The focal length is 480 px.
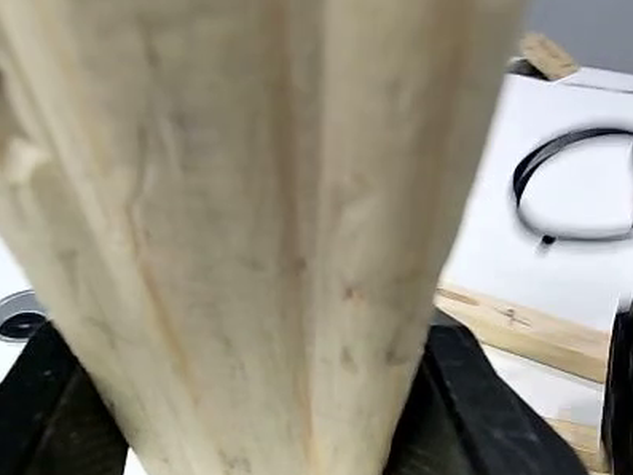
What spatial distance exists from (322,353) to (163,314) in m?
0.018

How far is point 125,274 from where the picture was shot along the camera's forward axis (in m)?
0.048

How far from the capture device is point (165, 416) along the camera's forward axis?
0.060m

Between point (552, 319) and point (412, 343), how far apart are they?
31.8 cm

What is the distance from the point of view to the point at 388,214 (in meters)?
0.046

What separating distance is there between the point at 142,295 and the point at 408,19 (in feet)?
0.116

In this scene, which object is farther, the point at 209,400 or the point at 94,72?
the point at 209,400

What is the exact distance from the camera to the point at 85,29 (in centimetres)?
3.4

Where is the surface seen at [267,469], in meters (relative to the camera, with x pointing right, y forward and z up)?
(-0.007, 0.064, -0.032)

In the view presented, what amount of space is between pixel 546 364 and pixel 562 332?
0.023 m

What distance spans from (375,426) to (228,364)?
0.022 metres

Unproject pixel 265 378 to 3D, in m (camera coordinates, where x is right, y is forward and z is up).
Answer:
(-0.006, 0.055, -0.016)

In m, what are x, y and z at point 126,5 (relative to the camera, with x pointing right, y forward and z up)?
(-0.013, 0.033, 0.016)

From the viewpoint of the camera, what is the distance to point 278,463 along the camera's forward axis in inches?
2.50

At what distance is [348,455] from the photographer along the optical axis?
0.064 metres

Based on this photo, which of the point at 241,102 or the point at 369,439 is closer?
the point at 241,102

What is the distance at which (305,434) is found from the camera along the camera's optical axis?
2.38 inches

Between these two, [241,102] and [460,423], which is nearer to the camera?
[241,102]

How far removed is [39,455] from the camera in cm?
5.2

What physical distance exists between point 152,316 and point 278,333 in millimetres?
14

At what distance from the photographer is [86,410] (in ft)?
0.199
